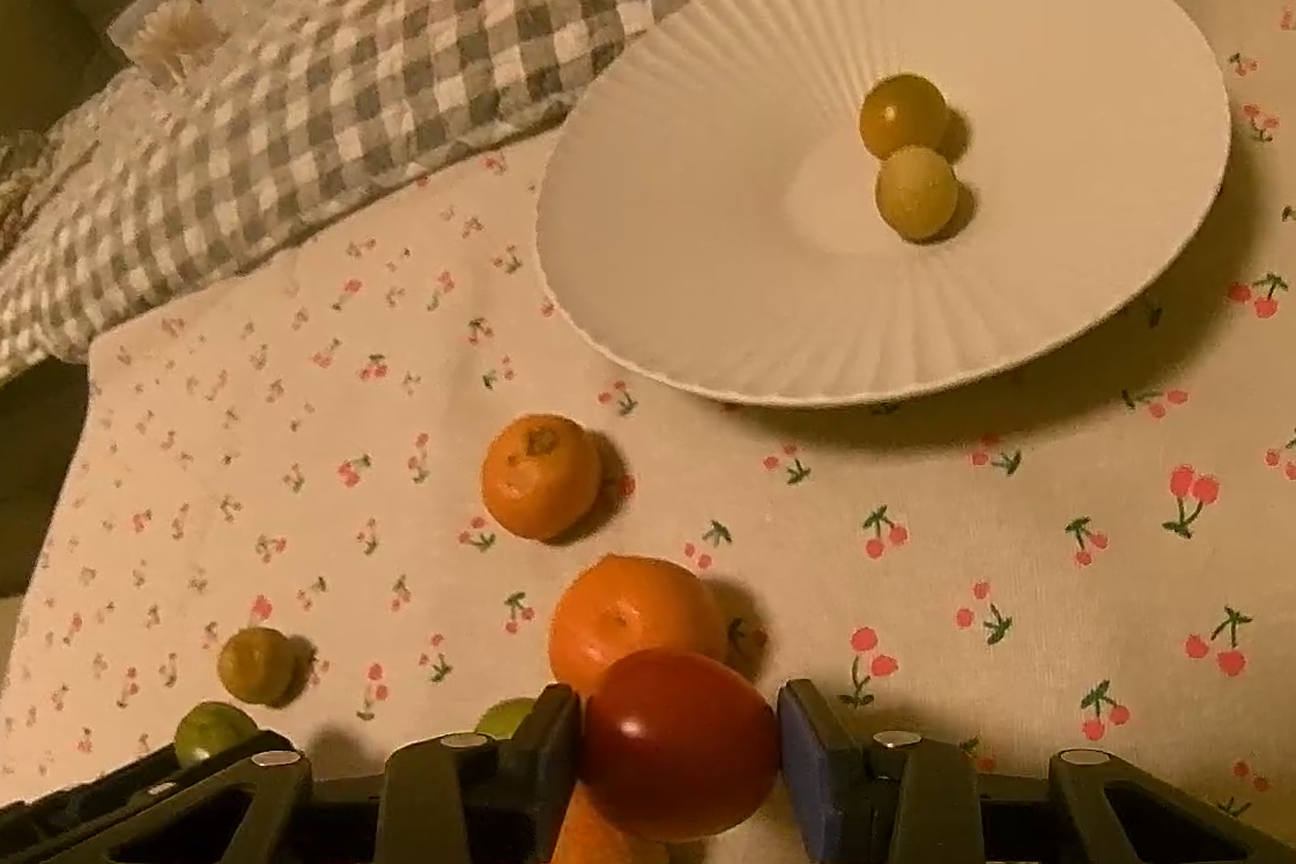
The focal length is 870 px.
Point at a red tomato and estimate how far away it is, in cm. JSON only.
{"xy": [682, 758], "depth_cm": 12.3}
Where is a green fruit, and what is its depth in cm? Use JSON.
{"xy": [214, 726], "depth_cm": 21.1}
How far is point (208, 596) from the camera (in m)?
0.311
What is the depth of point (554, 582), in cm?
24.1
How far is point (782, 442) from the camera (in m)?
0.230
